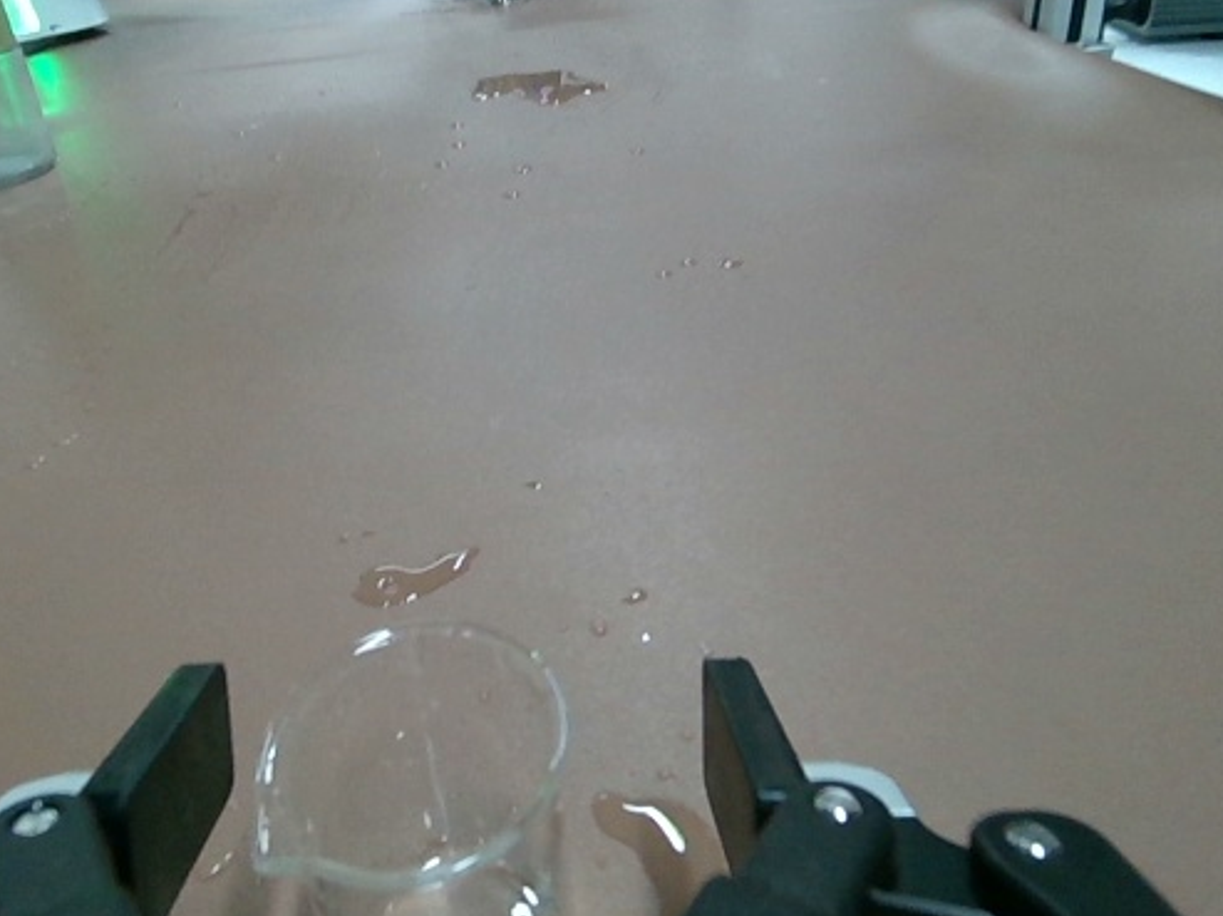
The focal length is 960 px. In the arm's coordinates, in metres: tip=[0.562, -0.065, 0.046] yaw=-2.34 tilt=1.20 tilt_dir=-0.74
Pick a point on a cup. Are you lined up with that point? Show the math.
Cup: pixel (408, 778)
Where the gripper would land if lowered vertically: (501, 885)
Gap right in the picture ≈ -0.022 m
Gap up in the picture ≈ 0.027 m
Picture right, in the arm's axes = (cos(yaw), sin(yaw)) = (cos(-2.34), sin(-2.34)) = (-0.696, -0.718)
Picture up, in the arm's axes = (-sin(yaw), cos(yaw)) = (0.718, -0.696)
Move = gap right × picture right + gap up × picture up = -0.022 × (-0.696, -0.718) + 0.027 × (0.718, -0.696) = (0.035, -0.003) m
Goal = tip + move = (0.562, -0.065) + (0.035, -0.003) = (0.597, -0.068) m
Length of the move = √(0.035² + (-0.003)²) = 0.035 m
Lined up (within 0.02 m)? 0.035 ≥ 0.02, so no
